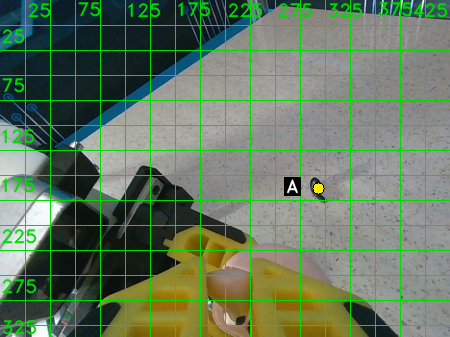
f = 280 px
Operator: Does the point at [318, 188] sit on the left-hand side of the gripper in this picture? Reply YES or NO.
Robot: NO
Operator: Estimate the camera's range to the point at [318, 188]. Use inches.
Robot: roughly 13.1 in
